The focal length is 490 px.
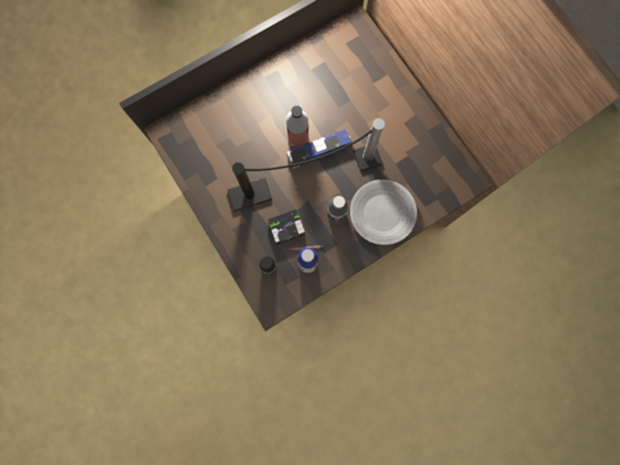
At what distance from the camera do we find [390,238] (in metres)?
1.381

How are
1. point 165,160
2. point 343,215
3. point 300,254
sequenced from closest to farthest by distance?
1. point 300,254
2. point 343,215
3. point 165,160

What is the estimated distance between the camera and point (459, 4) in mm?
1174

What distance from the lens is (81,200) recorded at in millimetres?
2116

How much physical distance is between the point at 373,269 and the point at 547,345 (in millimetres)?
772

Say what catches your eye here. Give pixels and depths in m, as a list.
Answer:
- plate (383, 211): 1.407 m
- bottle (268, 266): 1.281 m
- box (286, 227): 1.370 m

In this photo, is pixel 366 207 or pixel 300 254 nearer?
pixel 300 254

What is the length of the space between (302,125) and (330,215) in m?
0.257

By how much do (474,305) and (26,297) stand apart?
6.144ft

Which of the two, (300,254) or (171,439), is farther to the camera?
(171,439)

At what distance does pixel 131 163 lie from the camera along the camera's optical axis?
2.149m

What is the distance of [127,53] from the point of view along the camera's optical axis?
2253 millimetres

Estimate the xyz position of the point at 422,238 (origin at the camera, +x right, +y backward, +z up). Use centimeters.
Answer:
(48.4, -208.4, -2.5)

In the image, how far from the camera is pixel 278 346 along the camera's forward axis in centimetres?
199.5

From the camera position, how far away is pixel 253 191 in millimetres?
1365

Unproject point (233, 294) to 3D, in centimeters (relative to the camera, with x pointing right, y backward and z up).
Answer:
(-32.0, -203.7, -25.8)

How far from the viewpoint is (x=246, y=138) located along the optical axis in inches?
57.30

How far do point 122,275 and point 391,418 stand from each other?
1.255 m
